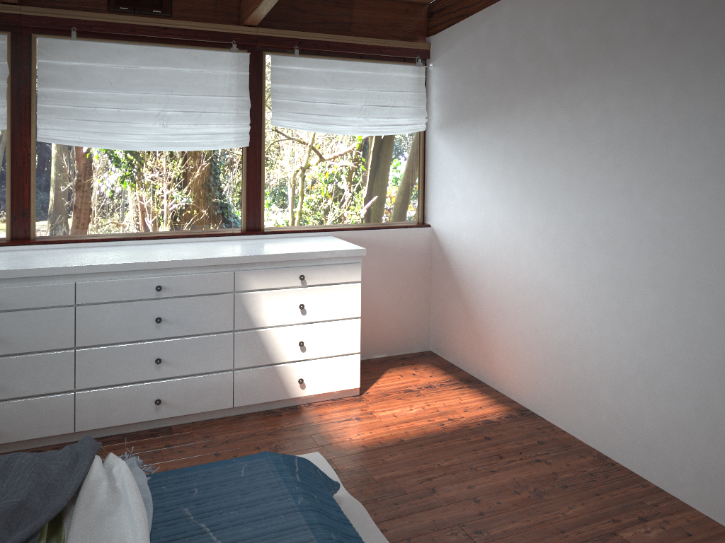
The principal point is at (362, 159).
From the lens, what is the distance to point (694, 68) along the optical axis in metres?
2.56

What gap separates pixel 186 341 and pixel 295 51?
6.39ft

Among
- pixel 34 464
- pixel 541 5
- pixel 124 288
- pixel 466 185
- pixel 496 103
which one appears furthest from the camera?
pixel 466 185

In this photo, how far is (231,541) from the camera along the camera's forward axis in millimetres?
1823

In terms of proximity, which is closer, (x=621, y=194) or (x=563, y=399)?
(x=621, y=194)

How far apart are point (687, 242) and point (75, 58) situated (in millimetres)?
3312

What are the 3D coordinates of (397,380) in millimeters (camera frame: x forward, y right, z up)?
(3934, 223, -1406)

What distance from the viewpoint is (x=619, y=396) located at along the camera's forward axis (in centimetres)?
291

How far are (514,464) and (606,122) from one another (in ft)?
5.50

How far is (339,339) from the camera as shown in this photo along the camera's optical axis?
3587 millimetres

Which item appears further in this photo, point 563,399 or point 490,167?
point 490,167

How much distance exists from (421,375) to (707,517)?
1841mm

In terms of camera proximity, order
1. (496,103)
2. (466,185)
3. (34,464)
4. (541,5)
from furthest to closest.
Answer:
(466,185) → (496,103) → (541,5) → (34,464)

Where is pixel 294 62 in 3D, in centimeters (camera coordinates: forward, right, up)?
(410, -45, 65)

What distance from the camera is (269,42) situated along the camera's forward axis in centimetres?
406

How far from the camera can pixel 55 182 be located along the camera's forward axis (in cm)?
362

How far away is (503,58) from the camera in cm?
374

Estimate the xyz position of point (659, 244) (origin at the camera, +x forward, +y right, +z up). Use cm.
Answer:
(271, 130, -38)

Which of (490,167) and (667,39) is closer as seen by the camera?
(667,39)

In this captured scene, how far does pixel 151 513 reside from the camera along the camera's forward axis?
192cm

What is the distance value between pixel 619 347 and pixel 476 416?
0.93 meters

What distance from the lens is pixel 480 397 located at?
12.0ft

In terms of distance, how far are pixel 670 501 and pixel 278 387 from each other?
196cm
